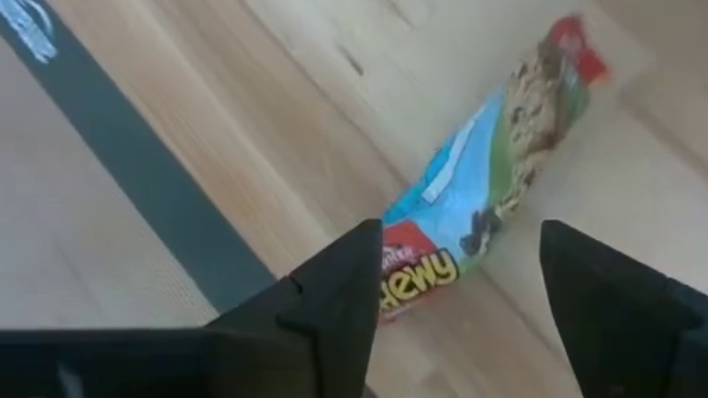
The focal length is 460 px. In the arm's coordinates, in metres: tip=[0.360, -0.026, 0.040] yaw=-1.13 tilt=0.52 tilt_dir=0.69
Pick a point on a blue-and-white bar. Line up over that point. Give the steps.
Blue-and-white bar: at (500, 178)
Where the gripper would land: (469, 233)
Gap right in the image ≈ 0.009 m
Gap up in the image ≈ 0.018 m
Image right, in the arm's axes = (cos(yaw), sin(yaw)) = (cos(-1.13), sin(-1.13)) = (0.427, -0.904)
Image up, in the arm's axes = (-sin(yaw), cos(yaw)) = (0.904, 0.427)
Move = gap right × image right + gap up × image up = 0.009 × (0.427, -0.904) + 0.018 × (0.904, 0.427) = (0.020, 0.000) m
Goal = tip + move = (0.360, -0.026) + (0.020, 0.000) = (0.380, -0.026) m
Length of the move = √(0.020² + 0.000²) = 0.02000 m
Lined up to begin with (within 0.02 m)? 0.02000 ≥ 0.02, so no
